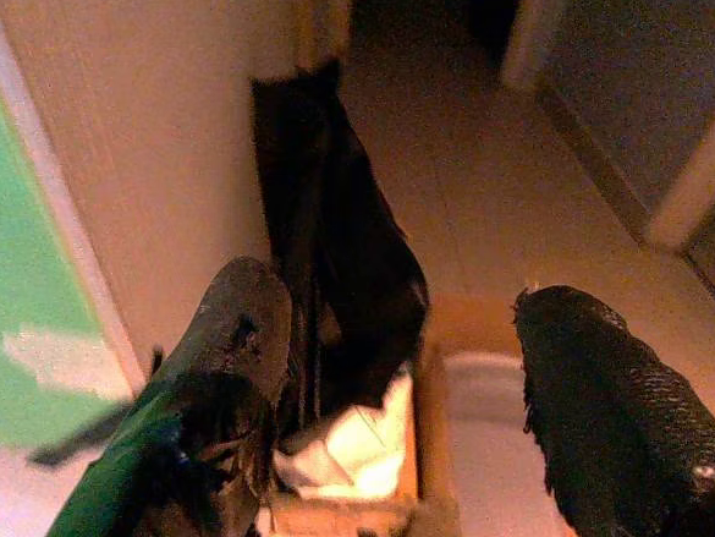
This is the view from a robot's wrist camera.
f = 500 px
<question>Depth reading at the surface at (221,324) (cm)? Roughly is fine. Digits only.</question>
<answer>7</answer>
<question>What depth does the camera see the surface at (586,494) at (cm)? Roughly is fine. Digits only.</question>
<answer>7</answer>
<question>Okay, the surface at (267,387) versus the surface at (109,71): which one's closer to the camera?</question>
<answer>surface at (267,387)</answer>
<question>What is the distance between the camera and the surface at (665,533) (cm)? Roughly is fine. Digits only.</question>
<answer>6</answer>
